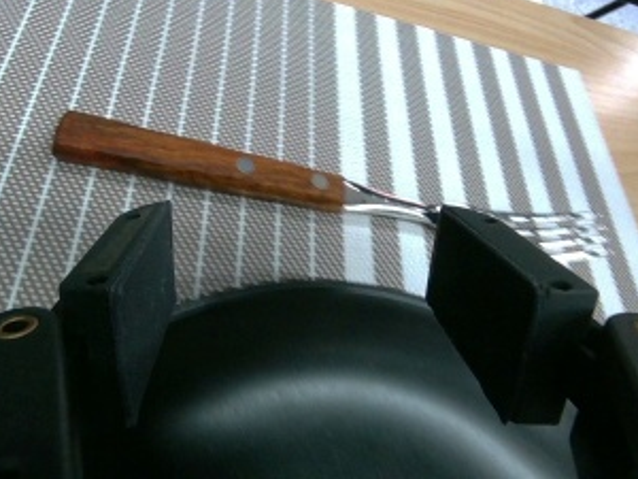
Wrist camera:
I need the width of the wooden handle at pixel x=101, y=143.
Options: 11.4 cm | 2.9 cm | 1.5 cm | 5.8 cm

1.5 cm

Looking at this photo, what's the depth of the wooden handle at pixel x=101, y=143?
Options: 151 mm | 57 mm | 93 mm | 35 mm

151 mm

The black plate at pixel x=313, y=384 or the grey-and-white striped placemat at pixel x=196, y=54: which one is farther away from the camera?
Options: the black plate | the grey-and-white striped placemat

the grey-and-white striped placemat

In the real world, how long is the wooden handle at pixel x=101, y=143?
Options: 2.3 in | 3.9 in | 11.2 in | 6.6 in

3.9 in

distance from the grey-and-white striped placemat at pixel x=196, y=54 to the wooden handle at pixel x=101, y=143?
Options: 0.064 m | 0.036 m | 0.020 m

0.064 m

